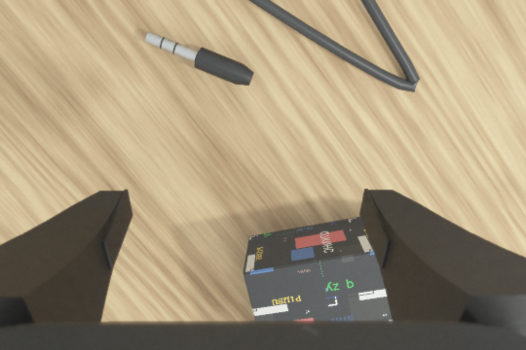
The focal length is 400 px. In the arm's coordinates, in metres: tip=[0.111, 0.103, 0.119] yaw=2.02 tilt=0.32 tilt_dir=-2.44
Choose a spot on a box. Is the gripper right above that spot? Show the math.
Box: at (316, 274)
Spot straight below the gripper: (262, 134)
Offset right in the picture ≈ 0.029 m
Offset up in the picture ≈ -0.063 m
Picture right, in the arm's axes = (cos(yaw), sin(yaw)) = (cos(2.02), sin(2.02)) = (-0.434, 0.901)
Picture up, in the arm's axes = (-sin(yaw), cos(yaw)) = (-0.901, -0.434)
Move = offset right × picture right + offset up × picture up = 0.029 × (-0.434, 0.901) + (-0.063) × (-0.901, -0.434) = (0.044, 0.053) m
Goal = tip + move = (0.111, 0.103) + (0.044, 0.053) = (0.155, 0.156) m
Distance to move = √(0.044² + 0.053²) = 0.069 m
Lined up (within 0.02 m)? 0.069 ≥ 0.02, so no
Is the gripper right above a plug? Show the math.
Plug: at (206, 60)
Spot straight below the gripper: (262, 134)
Offset right in the picture ≈ -0.030 m
Offset up in the picture ≈ 0.041 m
Picture right, in the arm's axes = (cos(yaw), sin(yaw)) = (cos(2.02), sin(2.02)) = (-0.434, 0.901)
Picture up, in the arm's axes = (-sin(yaw), cos(yaw)) = (-0.901, -0.434)
Move = offset right × picture right + offset up × picture up = -0.030 × (-0.434, 0.901) + 0.041 × (-0.901, -0.434) = (-0.024, -0.045) m
Goal = tip + move = (0.111, 0.103) + (-0.024, -0.045) = (0.087, 0.058) m
Distance to move = √((-0.024)² + (-0.045)²) = 0.051 m
Lined up (within 0.02 m)? 0.051 ≥ 0.02, so no
